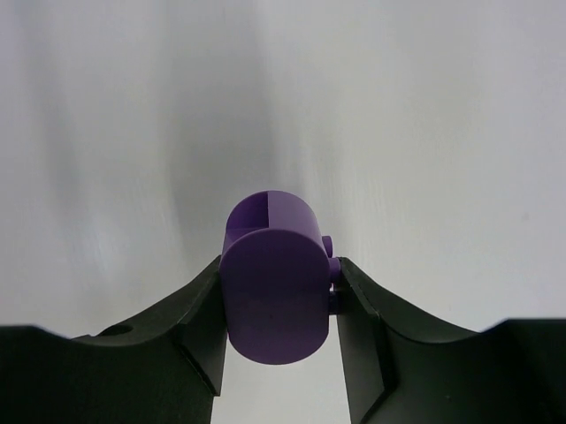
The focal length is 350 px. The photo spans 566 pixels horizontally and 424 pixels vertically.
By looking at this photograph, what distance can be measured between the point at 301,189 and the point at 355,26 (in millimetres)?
132

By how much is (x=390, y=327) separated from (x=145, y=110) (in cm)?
24.3

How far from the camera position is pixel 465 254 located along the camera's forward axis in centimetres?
29.7

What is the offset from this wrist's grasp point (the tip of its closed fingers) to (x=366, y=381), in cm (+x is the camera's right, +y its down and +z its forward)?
(2.2, 2.0, -6.1)

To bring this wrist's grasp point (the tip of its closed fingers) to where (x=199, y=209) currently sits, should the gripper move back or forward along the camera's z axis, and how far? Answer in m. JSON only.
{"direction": "forward", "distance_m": 0.118}

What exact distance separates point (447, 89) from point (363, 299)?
248 mm

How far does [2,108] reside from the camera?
0.244 meters

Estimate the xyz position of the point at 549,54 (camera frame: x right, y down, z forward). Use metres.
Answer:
(0.218, -0.136, 0.288)

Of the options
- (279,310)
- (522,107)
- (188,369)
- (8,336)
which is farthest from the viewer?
(522,107)

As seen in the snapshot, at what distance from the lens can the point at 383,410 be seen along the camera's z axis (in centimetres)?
7.4

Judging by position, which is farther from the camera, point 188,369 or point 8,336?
point 188,369

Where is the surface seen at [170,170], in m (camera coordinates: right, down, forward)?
(-0.090, -0.034, 0.262)

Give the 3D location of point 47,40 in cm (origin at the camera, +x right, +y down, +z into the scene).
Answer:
(-17.1, -12.4, 24.3)

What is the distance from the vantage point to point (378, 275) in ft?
0.950

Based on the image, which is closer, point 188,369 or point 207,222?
point 188,369

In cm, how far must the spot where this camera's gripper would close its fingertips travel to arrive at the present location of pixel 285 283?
2.8

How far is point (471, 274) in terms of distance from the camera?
0.300m

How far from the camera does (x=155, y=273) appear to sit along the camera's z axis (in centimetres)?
26.8

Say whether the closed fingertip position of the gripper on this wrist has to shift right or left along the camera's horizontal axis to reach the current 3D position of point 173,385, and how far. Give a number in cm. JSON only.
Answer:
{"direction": "left", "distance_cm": 2.1}

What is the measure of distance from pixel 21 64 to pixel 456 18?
328mm

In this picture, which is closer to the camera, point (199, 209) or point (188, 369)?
point (188, 369)

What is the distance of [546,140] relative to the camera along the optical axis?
0.296 metres

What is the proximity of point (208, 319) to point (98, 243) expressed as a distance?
20.3 cm

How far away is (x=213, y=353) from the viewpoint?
0.344 ft

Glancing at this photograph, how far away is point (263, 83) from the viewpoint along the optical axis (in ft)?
0.863

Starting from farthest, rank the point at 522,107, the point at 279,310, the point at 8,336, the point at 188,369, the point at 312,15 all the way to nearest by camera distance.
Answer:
1. the point at 522,107
2. the point at 312,15
3. the point at 279,310
4. the point at 188,369
5. the point at 8,336

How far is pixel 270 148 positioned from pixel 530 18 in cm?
24.0
